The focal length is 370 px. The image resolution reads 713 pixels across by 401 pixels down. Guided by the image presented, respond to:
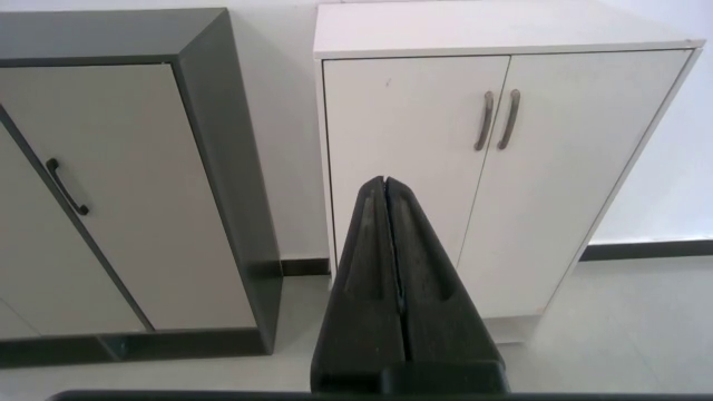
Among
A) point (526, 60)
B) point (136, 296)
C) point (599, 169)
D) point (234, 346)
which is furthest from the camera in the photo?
point (234, 346)

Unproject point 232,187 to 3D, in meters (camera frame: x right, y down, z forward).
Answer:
(-0.200, -0.031, 0.607)

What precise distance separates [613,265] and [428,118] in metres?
0.912

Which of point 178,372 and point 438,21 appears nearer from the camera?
point 438,21

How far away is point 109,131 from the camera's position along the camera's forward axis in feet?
1.550

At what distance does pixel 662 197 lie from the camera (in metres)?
1.001

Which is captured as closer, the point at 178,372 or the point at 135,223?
the point at 135,223

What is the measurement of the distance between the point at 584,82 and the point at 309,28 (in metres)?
0.441

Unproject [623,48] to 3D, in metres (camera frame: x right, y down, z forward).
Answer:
(0.323, -0.189, 0.436)

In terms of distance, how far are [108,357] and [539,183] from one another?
99.8cm

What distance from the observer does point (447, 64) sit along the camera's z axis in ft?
1.435

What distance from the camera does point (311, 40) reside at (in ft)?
2.152

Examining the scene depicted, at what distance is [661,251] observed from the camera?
1.105 metres

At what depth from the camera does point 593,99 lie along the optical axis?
478mm

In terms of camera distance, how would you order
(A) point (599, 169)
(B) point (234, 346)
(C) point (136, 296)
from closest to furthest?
(A) point (599, 169), (C) point (136, 296), (B) point (234, 346)

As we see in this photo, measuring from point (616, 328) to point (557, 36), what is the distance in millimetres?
818

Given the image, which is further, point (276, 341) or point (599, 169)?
point (276, 341)

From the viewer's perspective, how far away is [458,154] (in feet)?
1.721

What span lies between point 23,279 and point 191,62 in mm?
542

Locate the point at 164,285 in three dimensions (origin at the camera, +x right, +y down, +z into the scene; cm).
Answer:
(-35.2, 14.8, 68.4)

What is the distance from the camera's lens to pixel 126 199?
54.7 centimetres

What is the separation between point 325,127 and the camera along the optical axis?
18.88 inches

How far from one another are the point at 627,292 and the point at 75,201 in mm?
1274
